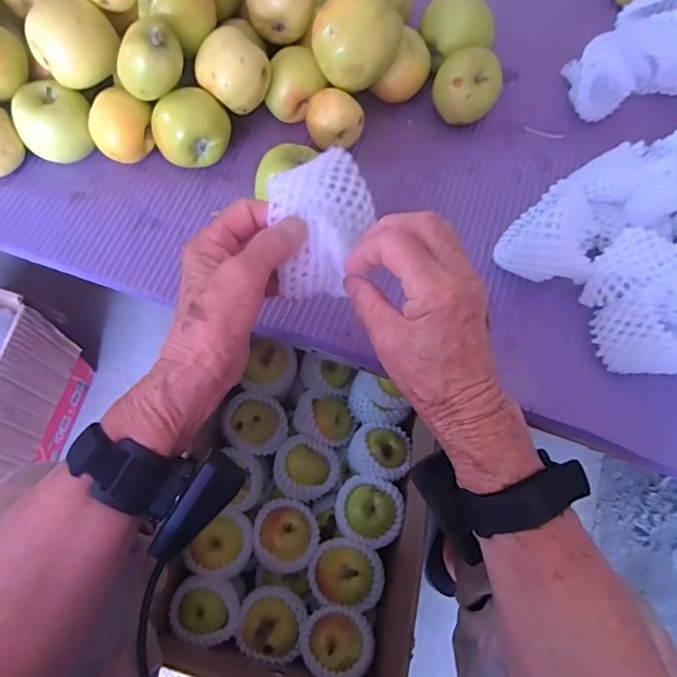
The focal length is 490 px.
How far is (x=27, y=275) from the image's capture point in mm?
833

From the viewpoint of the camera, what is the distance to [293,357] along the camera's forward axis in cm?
65.3

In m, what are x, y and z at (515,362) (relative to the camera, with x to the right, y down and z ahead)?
(0.140, 0.021, 0.410)

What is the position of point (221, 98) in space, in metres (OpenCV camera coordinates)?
(-0.103, -0.206, 0.423)

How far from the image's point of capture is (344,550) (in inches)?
22.62

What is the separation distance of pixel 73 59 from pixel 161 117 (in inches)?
3.15

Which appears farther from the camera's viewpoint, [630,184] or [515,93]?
[515,93]

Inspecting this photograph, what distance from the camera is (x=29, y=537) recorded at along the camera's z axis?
0.782 ft

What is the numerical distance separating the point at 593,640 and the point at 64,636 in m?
0.272

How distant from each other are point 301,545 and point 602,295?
0.414 meters

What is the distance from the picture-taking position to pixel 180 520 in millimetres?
287

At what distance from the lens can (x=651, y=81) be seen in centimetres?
53.6

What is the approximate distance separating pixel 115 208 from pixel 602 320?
0.425 metres

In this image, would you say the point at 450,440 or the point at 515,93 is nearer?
the point at 450,440

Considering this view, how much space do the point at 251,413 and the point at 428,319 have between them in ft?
1.343

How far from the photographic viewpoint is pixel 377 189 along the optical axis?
47.1 cm

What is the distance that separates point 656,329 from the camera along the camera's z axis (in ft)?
1.238

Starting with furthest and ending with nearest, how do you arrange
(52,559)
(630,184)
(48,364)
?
(48,364) > (630,184) > (52,559)

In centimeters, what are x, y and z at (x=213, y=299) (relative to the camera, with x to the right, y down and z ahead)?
(-7.0, -2.1, 26.7)

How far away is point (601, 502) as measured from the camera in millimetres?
770

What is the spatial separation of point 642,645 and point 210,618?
0.434 meters

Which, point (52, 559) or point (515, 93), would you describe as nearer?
point (52, 559)

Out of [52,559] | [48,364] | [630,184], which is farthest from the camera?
[48,364]
